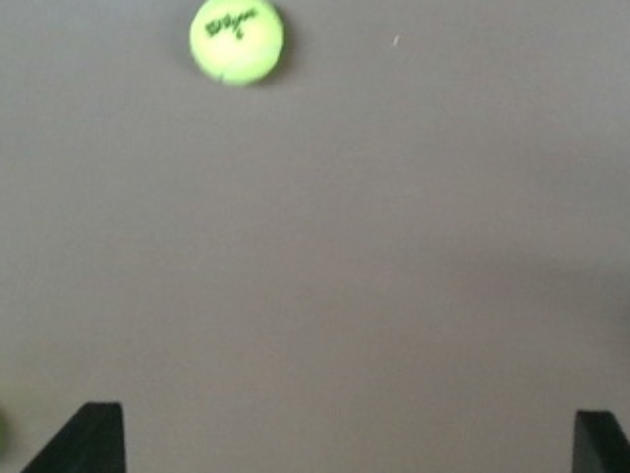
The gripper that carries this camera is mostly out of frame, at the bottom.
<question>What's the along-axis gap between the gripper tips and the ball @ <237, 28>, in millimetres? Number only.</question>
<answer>405</answer>
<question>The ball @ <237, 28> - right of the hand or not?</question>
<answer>no</answer>
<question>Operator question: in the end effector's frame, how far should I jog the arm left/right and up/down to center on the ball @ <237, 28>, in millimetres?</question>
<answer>left: 108; up: 126</answer>
